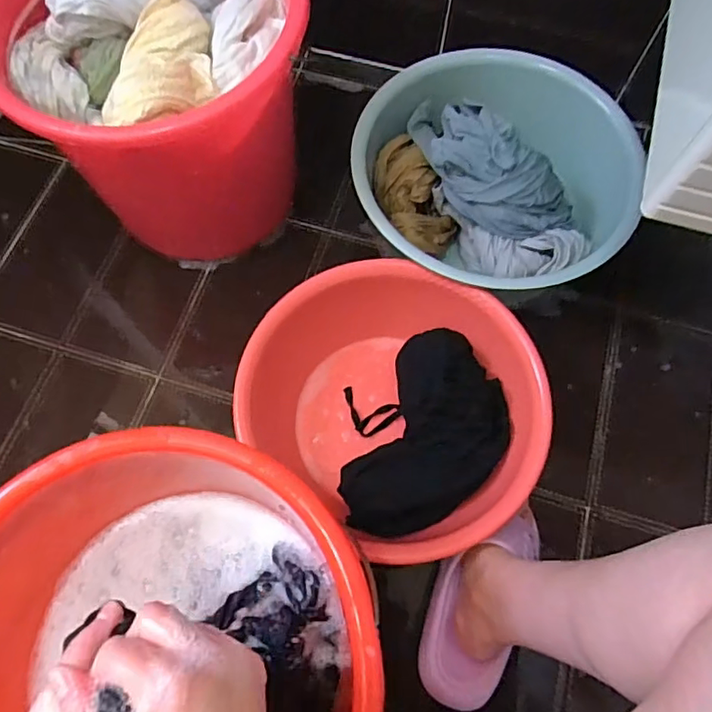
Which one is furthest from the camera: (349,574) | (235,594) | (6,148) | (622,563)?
(6,148)

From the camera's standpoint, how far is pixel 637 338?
843 mm

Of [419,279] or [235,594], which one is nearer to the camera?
[235,594]

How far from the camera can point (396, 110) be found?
0.800 meters

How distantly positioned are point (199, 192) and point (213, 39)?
0.579 feet

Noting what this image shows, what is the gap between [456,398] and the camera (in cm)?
70.6

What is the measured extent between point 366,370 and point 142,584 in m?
0.385

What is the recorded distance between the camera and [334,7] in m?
1.003

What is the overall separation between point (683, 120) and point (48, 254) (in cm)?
82.9

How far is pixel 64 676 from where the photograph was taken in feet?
0.933

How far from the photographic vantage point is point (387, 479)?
2.234 ft

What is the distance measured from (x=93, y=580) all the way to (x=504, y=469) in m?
0.460

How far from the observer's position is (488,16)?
3.156 ft

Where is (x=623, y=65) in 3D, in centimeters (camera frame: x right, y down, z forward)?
(42.6, -46.3, 89.1)

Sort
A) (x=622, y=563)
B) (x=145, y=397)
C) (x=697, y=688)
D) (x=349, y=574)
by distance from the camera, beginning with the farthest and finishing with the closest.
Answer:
(x=145, y=397)
(x=349, y=574)
(x=622, y=563)
(x=697, y=688)

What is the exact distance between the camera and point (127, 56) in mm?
612

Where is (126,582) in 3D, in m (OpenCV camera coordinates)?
(-0.231, 0.227, 0.561)

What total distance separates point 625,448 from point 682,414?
0.088 meters

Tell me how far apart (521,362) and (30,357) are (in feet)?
2.175

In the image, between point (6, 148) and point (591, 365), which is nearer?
point (591, 365)

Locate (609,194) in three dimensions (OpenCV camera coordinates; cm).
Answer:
(38.0, -24.3, 83.9)

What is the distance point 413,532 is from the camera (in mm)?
644

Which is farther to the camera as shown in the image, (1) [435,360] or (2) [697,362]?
(2) [697,362]
